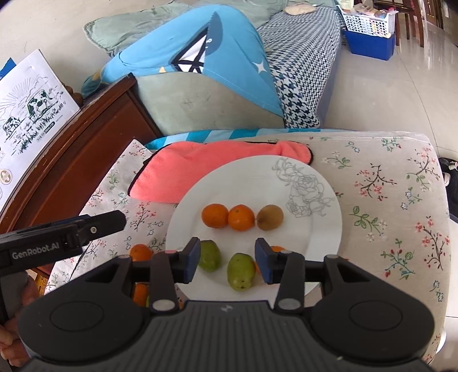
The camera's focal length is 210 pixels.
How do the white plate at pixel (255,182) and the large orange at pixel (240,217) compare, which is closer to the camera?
large orange
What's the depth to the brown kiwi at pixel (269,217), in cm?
21.3
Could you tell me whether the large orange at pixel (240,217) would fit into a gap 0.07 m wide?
Yes.
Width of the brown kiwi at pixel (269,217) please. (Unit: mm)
29
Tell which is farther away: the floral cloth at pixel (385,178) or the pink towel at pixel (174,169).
pink towel
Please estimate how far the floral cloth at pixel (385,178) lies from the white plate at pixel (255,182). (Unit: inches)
6.8
